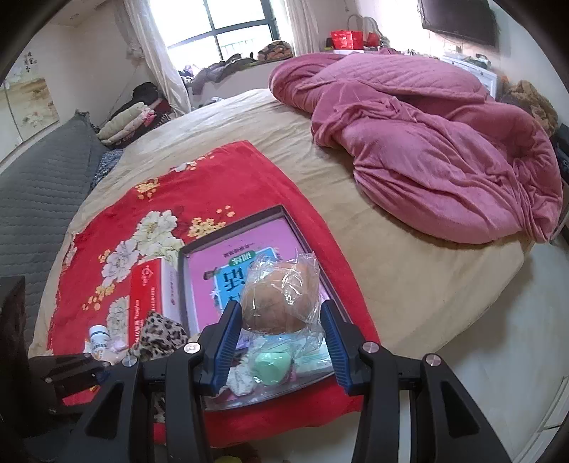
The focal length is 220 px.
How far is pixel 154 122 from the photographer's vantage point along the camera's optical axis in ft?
4.78

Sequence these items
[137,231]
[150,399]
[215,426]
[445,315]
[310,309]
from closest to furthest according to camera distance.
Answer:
[150,399] < [310,309] < [215,426] < [445,315] < [137,231]

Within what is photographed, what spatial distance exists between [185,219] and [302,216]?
0.962 feet

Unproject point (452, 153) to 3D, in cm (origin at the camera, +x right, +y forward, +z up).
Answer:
(33.5, 30.3, 18.8)

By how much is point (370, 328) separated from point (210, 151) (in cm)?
74.2

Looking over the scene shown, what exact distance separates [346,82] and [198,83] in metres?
2.48

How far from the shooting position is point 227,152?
663mm

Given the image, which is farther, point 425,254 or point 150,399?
point 425,254

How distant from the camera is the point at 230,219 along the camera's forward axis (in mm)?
465

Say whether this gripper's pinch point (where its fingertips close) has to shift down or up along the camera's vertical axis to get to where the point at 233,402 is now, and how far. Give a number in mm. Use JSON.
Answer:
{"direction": "down", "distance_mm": 161}

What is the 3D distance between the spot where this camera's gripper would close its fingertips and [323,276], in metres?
0.19

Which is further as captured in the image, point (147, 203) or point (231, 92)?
point (231, 92)

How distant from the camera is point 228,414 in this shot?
229 mm

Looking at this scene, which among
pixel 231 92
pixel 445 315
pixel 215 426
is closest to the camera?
pixel 215 426

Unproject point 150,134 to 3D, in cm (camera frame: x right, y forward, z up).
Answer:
(-103.6, 131.1, 89.8)

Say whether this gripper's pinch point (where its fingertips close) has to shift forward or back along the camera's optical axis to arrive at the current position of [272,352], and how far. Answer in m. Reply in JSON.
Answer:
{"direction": "forward", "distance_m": 0.109}

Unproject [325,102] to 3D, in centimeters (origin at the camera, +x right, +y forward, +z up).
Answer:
(13.2, 54.7, 44.7)

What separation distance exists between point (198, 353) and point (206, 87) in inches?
119.65

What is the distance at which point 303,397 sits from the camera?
0.764ft

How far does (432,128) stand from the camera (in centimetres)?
31.9

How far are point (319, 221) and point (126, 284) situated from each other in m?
0.45

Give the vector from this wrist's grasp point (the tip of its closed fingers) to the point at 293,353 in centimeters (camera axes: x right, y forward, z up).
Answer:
(1.3, 11.4, -9.0)

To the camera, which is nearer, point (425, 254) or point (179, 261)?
point (425, 254)

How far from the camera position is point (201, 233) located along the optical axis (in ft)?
1.52

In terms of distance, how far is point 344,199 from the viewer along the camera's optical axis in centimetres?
43.6

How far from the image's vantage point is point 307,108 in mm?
743

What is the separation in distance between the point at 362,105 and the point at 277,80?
0.62 metres
